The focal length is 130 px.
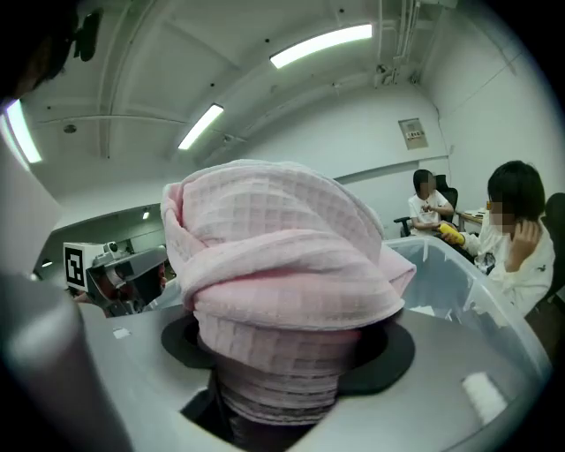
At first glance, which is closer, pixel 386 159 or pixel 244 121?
pixel 386 159

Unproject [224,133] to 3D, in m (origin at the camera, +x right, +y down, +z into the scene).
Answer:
(-1.188, -1.959, 2.251)

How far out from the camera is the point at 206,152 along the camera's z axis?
3.01m

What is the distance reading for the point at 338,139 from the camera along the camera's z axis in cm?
205.3

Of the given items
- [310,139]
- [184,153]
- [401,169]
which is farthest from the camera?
[184,153]

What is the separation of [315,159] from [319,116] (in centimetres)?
86.1

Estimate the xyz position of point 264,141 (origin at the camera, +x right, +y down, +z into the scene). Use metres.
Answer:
(-0.416, -1.979, 2.666)

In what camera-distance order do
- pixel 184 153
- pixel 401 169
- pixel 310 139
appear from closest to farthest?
pixel 401 169 → pixel 310 139 → pixel 184 153

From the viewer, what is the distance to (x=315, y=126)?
83.91 inches

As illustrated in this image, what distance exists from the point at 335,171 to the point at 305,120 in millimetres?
1200

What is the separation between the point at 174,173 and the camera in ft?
8.82

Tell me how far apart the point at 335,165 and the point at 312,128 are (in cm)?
84.9

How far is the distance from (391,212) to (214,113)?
334.3 cm

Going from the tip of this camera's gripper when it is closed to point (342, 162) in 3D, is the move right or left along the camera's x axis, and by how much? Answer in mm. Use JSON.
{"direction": "right", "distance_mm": 1104}

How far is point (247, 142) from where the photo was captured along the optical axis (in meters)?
2.84

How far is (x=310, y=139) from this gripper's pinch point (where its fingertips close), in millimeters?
2858

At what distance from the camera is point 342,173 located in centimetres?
224.2

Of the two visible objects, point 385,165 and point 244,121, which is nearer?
point 385,165

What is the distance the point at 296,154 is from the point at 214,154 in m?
2.20

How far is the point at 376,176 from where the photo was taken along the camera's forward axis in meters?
1.99

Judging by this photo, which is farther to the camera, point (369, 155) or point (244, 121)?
point (244, 121)

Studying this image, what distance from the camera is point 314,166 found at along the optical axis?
2.42m

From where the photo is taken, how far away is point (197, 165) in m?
3.25

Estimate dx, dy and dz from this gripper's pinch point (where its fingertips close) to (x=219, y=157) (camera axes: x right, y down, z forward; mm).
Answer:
(-1821, -2129, 3249)

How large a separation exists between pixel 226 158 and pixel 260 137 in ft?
3.99

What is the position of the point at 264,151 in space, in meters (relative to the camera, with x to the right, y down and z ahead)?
(-0.418, -1.769, 2.745)
